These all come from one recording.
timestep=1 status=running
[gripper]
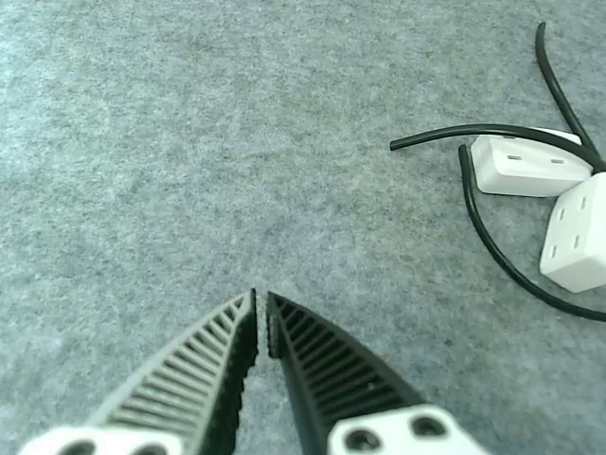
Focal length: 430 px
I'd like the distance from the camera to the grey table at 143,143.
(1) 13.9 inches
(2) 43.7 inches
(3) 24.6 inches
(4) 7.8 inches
4
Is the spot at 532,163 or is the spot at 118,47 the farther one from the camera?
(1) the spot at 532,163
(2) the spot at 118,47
2
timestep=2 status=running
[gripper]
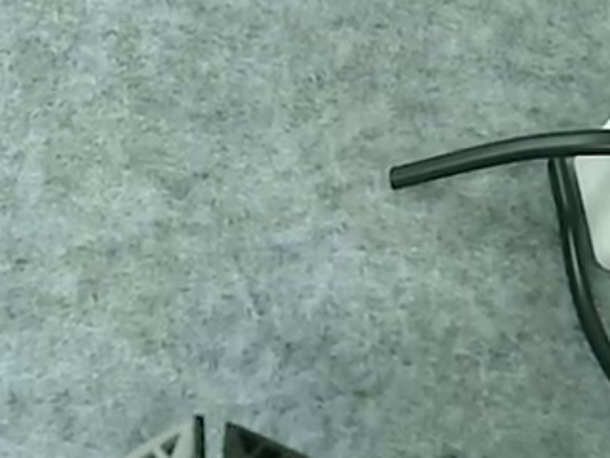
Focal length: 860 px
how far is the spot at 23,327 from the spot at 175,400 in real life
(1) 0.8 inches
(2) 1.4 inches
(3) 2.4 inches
2
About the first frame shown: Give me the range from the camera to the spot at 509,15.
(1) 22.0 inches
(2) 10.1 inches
2
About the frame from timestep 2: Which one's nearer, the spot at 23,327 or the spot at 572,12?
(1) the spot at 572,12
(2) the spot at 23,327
2
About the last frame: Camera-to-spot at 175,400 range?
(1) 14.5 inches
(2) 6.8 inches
2
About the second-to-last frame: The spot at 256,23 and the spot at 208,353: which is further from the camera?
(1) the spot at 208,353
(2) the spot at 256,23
2
